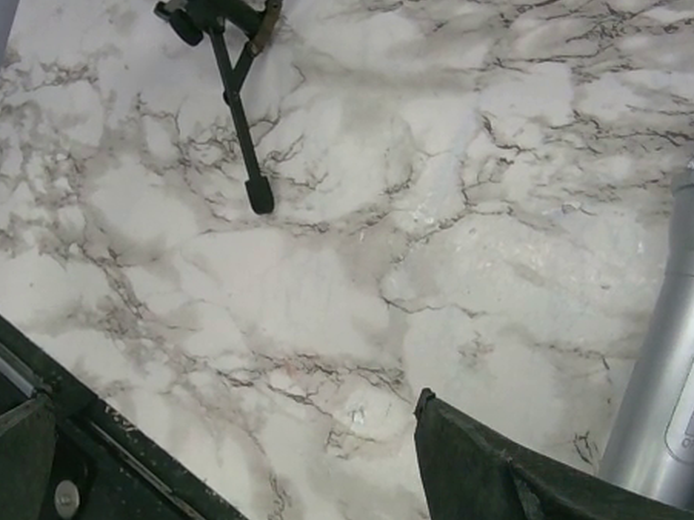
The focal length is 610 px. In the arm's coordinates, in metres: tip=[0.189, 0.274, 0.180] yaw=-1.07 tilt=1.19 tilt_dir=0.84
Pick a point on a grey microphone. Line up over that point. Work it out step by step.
Grey microphone: pixel (665, 446)
Spot straight below the gripper: (475, 430)
Offset right in the picture ≈ 0.077 m
Offset up in the picture ≈ -0.009 m
Picture right, in the arm's axes = (cos(yaw), sin(yaw)) = (cos(-1.07), sin(-1.07)) = (0.480, -0.877)
Picture up, in the arm's axes = (-sin(yaw), cos(yaw)) = (0.877, 0.480)
Move = offset right × picture right + offset up × picture up = 0.077 × (0.480, -0.877) + (-0.009) × (0.877, 0.480) = (0.029, -0.072) m
New position = tip + move = (0.189, 0.274) + (0.029, -0.072) = (0.218, 0.202) m
Length of the move = √(0.029² + (-0.072)²) = 0.078 m
Lined up to begin with (within 0.02 m)? 0.078 ≥ 0.02, so no
